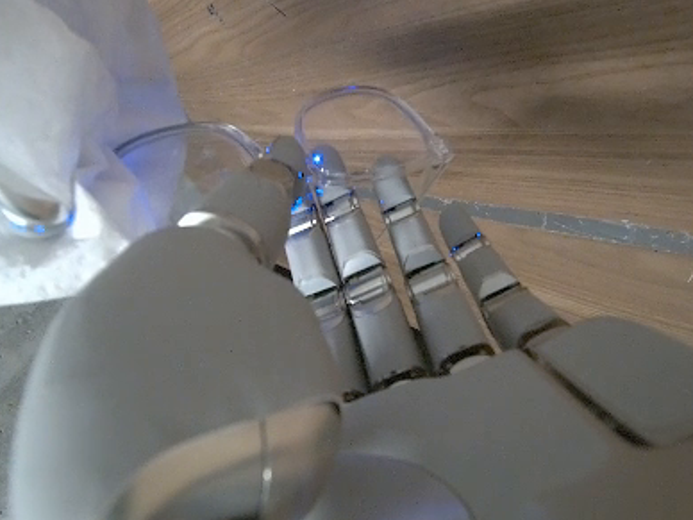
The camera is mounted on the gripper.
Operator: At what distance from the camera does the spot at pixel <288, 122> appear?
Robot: ~49.5 cm
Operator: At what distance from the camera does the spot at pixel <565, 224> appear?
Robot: ~31.6 cm
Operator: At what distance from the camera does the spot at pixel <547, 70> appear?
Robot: ~25.4 cm
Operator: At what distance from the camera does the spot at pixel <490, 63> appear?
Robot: ~27.5 cm
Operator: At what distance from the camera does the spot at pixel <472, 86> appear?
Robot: ~29.4 cm
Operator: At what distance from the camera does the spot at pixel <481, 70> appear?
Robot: ~28.3 cm
